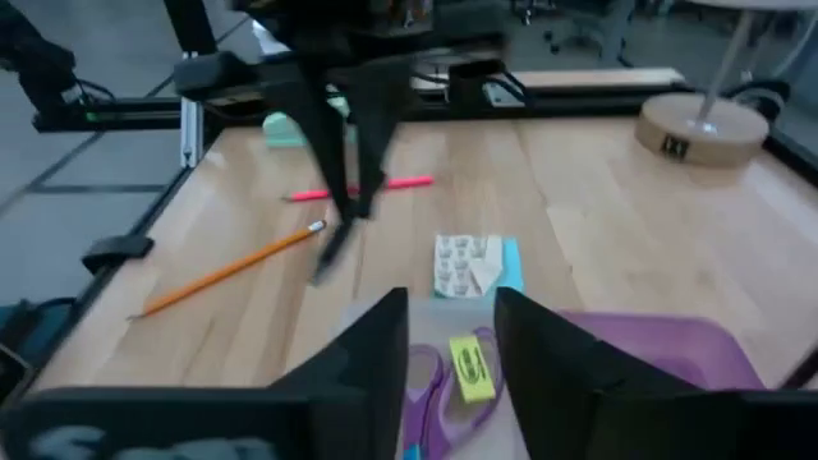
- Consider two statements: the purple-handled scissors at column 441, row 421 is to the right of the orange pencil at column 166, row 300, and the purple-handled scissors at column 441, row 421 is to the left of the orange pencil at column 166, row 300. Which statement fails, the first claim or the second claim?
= the second claim
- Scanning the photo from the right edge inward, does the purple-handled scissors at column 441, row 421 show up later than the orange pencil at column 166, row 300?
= no
